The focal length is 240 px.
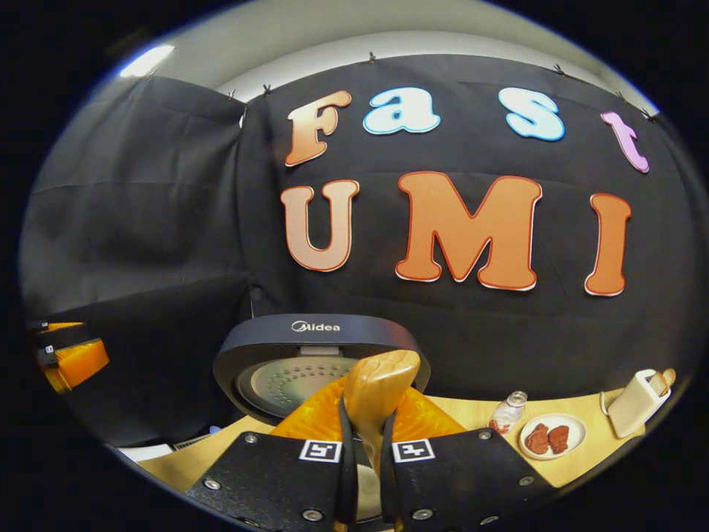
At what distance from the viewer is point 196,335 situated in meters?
0.664

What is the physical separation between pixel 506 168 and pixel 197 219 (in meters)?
0.969

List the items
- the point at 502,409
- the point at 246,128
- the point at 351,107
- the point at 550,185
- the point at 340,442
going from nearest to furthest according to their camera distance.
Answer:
the point at 340,442, the point at 502,409, the point at 550,185, the point at 351,107, the point at 246,128

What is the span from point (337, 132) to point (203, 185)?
0.534 meters

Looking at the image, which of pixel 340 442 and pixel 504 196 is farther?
pixel 504 196

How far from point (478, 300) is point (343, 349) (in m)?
0.478

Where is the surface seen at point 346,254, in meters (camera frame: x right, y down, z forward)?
(-0.024, -0.037, 0.667)

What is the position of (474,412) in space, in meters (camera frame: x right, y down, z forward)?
(0.312, 0.437, 0.446)

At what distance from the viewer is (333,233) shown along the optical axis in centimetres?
67.4

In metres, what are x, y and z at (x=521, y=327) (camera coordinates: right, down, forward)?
(0.415, 0.173, 0.464)

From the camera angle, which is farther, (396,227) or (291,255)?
(291,255)

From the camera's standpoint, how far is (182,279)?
640 mm

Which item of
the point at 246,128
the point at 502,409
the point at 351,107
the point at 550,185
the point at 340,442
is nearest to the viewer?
the point at 340,442

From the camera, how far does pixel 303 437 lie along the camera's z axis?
2.75 inches

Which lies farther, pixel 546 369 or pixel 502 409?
pixel 546 369

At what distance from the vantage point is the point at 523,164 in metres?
0.417

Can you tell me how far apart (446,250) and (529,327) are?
0.318 m

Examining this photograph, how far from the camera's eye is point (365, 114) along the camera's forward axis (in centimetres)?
57.8

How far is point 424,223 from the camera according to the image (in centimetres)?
54.1

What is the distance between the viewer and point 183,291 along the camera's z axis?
25.11 inches

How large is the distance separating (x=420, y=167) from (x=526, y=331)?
21.41 inches

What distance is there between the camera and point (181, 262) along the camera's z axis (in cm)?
63.9

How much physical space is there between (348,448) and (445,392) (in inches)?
26.08
